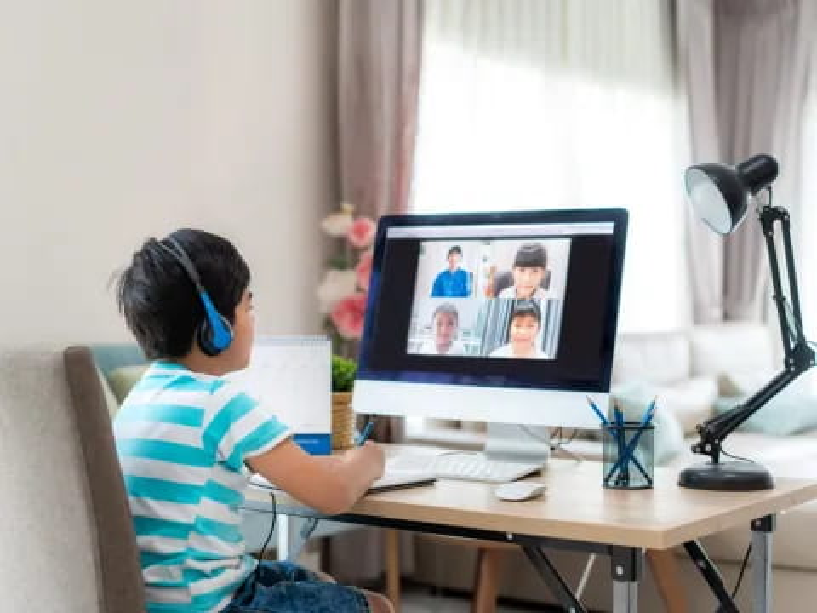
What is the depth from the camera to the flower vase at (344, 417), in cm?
243.8
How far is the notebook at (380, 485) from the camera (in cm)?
205.9
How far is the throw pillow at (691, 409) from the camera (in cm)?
446.1
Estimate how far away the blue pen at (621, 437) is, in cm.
202.5
